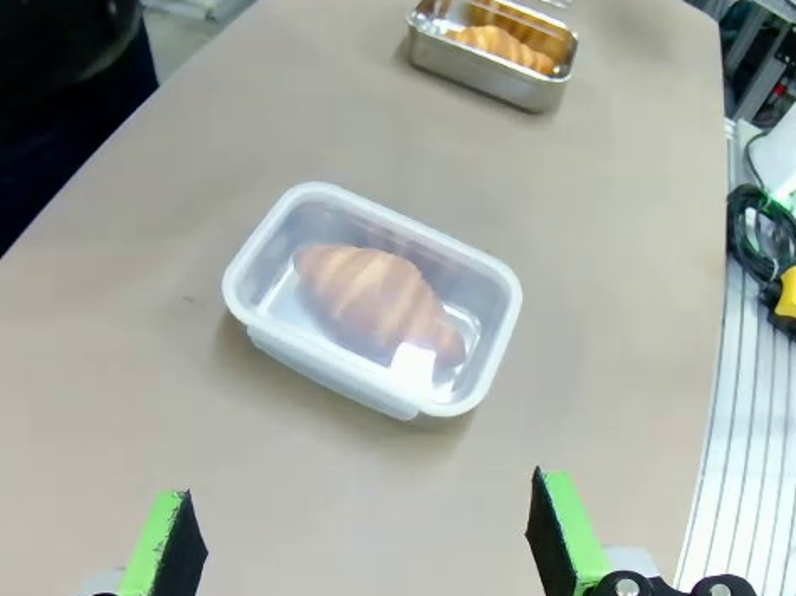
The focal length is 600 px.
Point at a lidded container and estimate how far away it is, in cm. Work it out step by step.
Location: (371, 301)
Edges: (246, 243), (497, 363)
Span in the image = √((497 − 246)² + (363 − 243)²) = 278 px
True span ≈ 20.4 cm
Depth = focal length × true span ÷ span in the image = 600 × 20.4 ÷ 278 = 44.0 cm
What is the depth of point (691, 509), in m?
0.434
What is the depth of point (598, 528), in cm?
41.7
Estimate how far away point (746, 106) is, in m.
1.783
